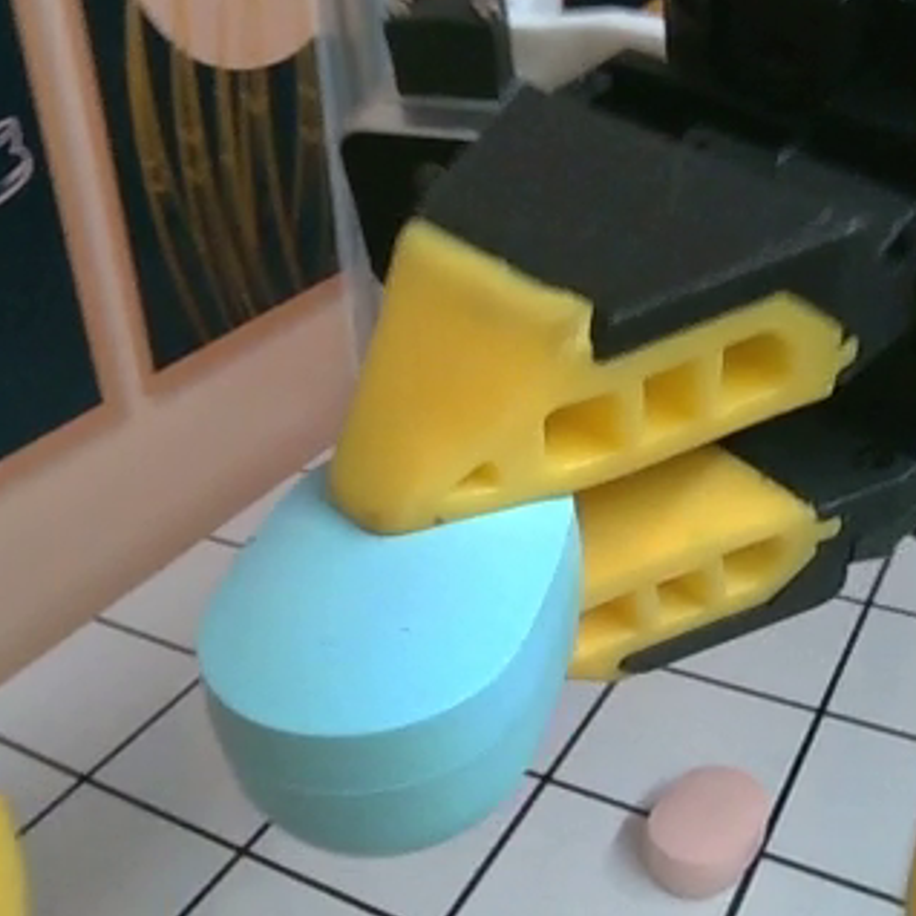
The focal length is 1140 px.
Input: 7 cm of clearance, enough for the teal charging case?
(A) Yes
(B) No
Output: A
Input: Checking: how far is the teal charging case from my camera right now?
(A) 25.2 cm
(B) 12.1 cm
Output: B
